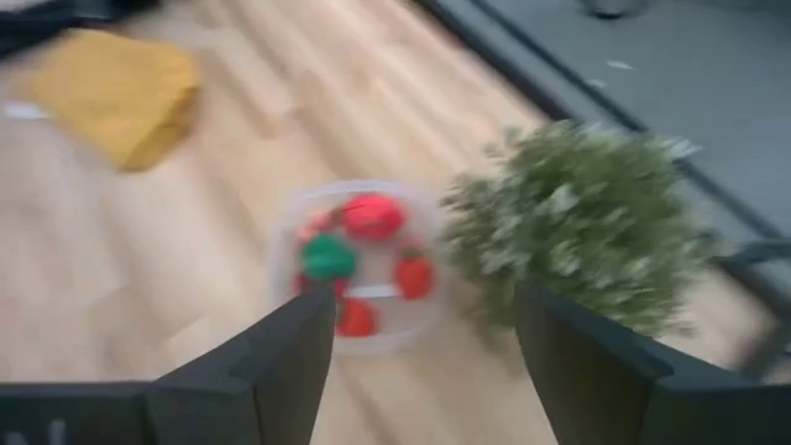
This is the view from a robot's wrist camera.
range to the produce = 40 cm
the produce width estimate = 6 cm
